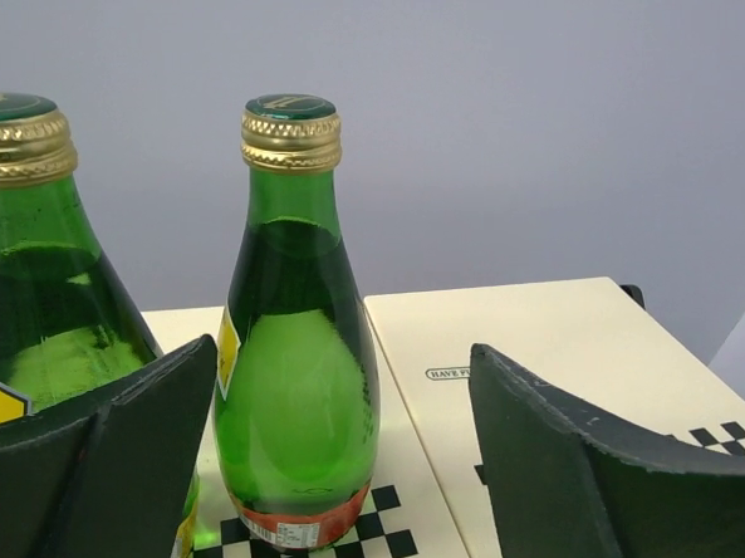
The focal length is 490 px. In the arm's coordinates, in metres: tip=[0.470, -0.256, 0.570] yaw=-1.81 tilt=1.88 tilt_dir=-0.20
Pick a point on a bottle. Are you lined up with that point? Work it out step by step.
Bottle: at (297, 388)
Spot straight below the gripper: (322, 498)
Offset right in the image: about -0.014 m
Offset up in the image: about 0.009 m
Image right, in the arm's axes = (cos(yaw), sin(yaw)) = (cos(-1.81), sin(-1.81)) = (-0.237, -0.972)
Image up, in the arm's axes = (-sin(yaw), cos(yaw)) = (0.972, -0.237)
Move = offset right * image right + offset up * image up = -0.014 * (-0.237, -0.972) + 0.009 * (0.972, -0.237) = (0.012, 0.011) m
Target = tip + move = (0.470, -0.256) + (0.012, 0.011) = (0.482, -0.245) m
Distance to move = sqrt(0.012^2 + 0.011^2) = 0.016 m
Lined up (within 0.02 m)? 0.016 < 0.02, so yes
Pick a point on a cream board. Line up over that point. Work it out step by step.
Cream board: at (577, 332)
Spot straight below the gripper: (322, 498)
Offset right in the image: about 0.181 m
Offset up in the image: about 0.180 m
Image right, in the arm's axes = (cos(yaw), sin(yaw)) = (cos(-1.81), sin(-1.81)) = (-0.237, -0.972)
Image up, in the arm's axes = (-sin(yaw), cos(yaw)) = (0.972, -0.237)
Move = offset right * image right + offset up * image up = 0.181 * (-0.237, -0.972) + 0.180 * (0.972, -0.237) = (0.132, -0.219) m
Target = tip + move = (0.470, -0.256) + (0.132, -0.219) = (0.602, -0.475) m
Distance to move = sqrt(0.132^2 + (-0.219)^2) = 0.256 m
Lined up before moving (within 0.02 m)? 0.256 >= 0.02, so no
